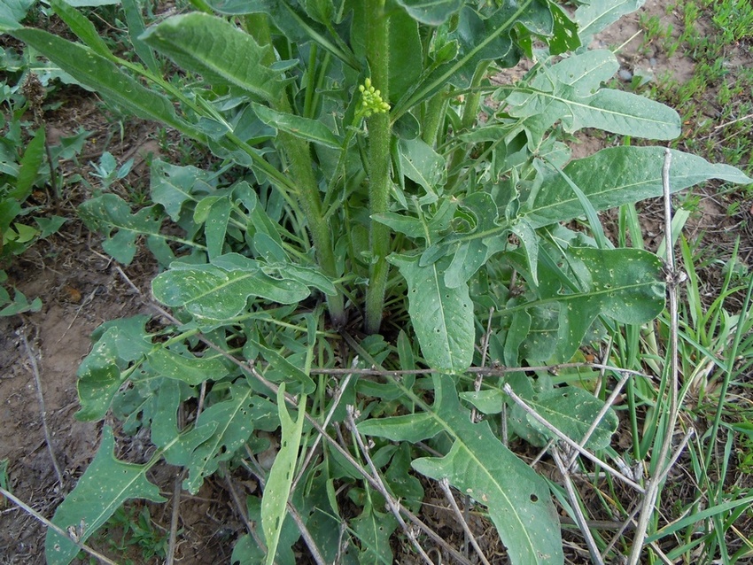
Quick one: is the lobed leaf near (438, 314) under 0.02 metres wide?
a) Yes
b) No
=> b
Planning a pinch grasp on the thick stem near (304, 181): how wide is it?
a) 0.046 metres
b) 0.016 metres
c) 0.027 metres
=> b
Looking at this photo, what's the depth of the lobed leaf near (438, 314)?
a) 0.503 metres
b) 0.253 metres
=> a
